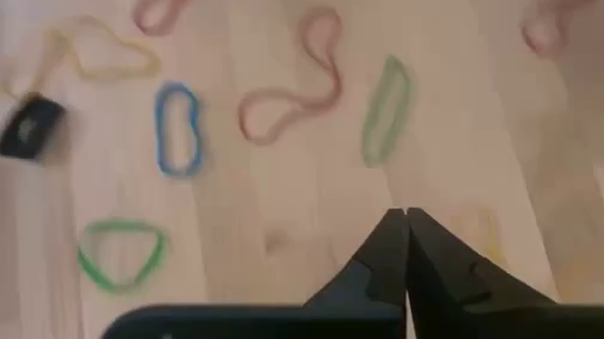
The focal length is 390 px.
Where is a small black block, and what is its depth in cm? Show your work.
Location: (30, 129)
Edge pixels: (12, 156), (48, 99)
Span in the image = √((48 − 12)² + (156 − 99)²) = 67 px
Physical span ≈ 5.0 cm
Distance from the camera = focal length × physical span / span in the image = 390 × 5.0 / 67 = 29.1 cm
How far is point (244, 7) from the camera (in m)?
0.31
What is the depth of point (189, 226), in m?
0.28
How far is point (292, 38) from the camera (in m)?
0.30
